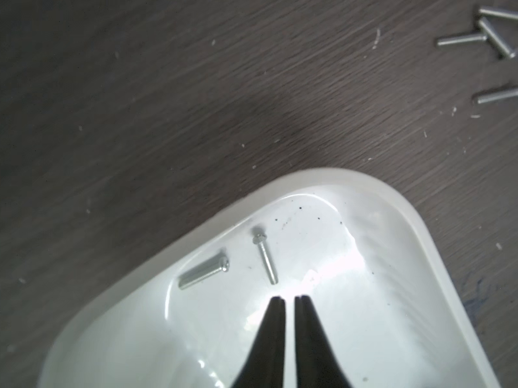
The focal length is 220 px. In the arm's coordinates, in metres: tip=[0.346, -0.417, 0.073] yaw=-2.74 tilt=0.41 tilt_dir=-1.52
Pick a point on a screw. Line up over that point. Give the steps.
Screw: at (260, 237)
Where the gripper would land: (274, 260)
Offset right in the picture ≈ -0.010 m
Offset up in the picture ≈ 0.016 m
Picture right, in the arm's axes = (cos(yaw), sin(yaw)) = (cos(-2.74), sin(-2.74)) = (-0.920, -0.391)
Picture up, in the arm's axes = (-sin(yaw), cos(yaw)) = (0.391, -0.920)
Move = offset right × picture right + offset up × picture up = -0.010 × (-0.920, -0.391) + 0.016 × (0.391, -0.920) = (0.015, -0.011) m
Goal = tip + move = (0.346, -0.417) + (0.015, -0.011) = (0.361, -0.428) m
Distance to move = √(0.015² + (-0.011)²) = 0.019 m
Lined up already (within 0.02 m)? 0.019 < 0.02, so yes
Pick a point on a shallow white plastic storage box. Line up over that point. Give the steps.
Shallow white plastic storage box: at (353, 251)
Where the gripper would land: (274, 260)
Offset right in the picture ≈ 0.055 m
Offset up in the picture ≈ 0.004 m
Picture right, in the arm's axes = (cos(yaw), sin(yaw)) = (cos(-2.74), sin(-2.74)) = (-0.920, -0.391)
Picture up, in the arm's axes = (-sin(yaw), cos(yaw)) = (0.391, -0.920)
Move = offset right × picture right + offset up × picture up = 0.055 × (-0.920, -0.391) + 0.004 × (0.391, -0.920) = (-0.049, -0.025) m
Goal = tip + move = (0.346, -0.417) + (-0.049, -0.025) = (0.297, -0.442) m
Distance to move = √((-0.049)² + (-0.025)²) = 0.055 m
Lined up already (within 0.02 m)? 0.055 ≥ 0.02, so no
